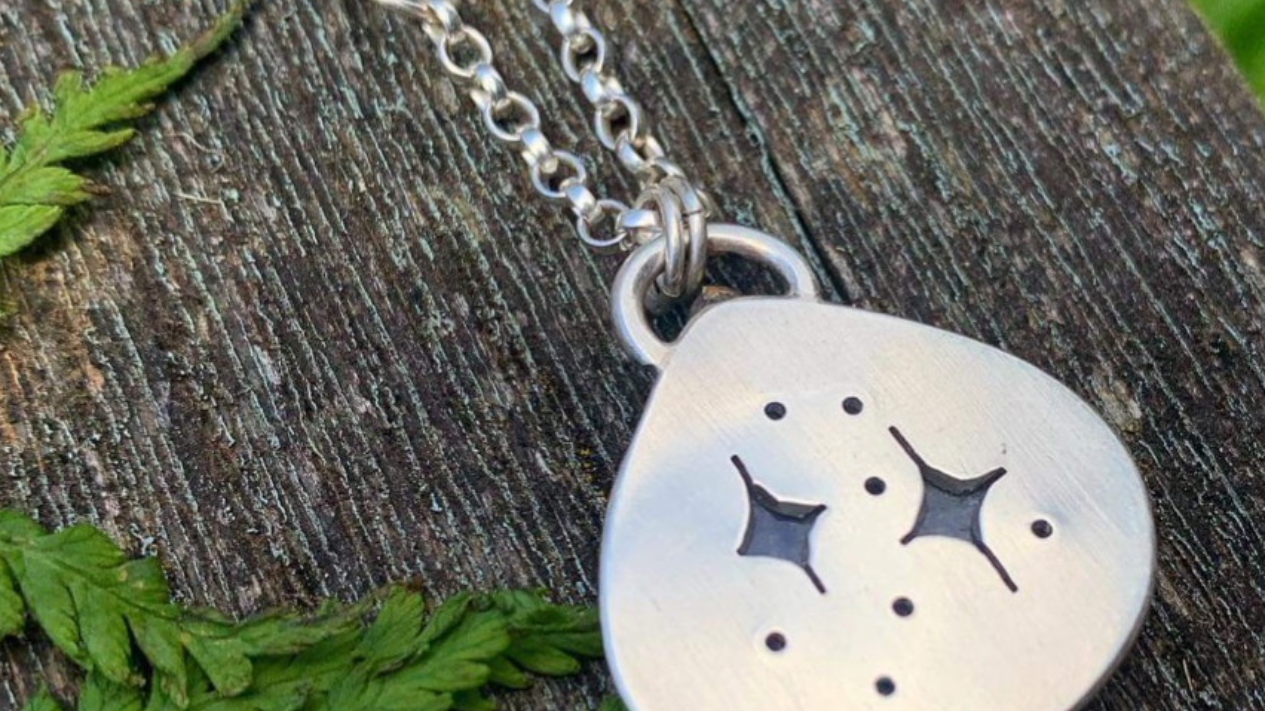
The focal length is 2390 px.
The range from the camera to the star-shaped cutout at (952,506) is 10.5 centimetres.
From the viewpoint of this photo, the teardrop silver pendant at (860,549) is 10.4 centimetres away.
A straight line from the pendant bail at (716,244) to the star-shaped cutout at (952,506) would be 1.8 centimetres long.
The camera sees pixel (833,423) at a depth of 10.7 centimetres.
Between pixel (833,423) and the teardrop silver pendant at (860,549), the distance is 0.6 centimetres.
From the viewpoint of this photo, the pendant bail at (716,244) is 11.1 centimetres away.
Looking through the camera, pixel (697,594) is about 10.2 centimetres away.
Looking through the camera, pixel (461,535) is about 10.6 centimetres away.
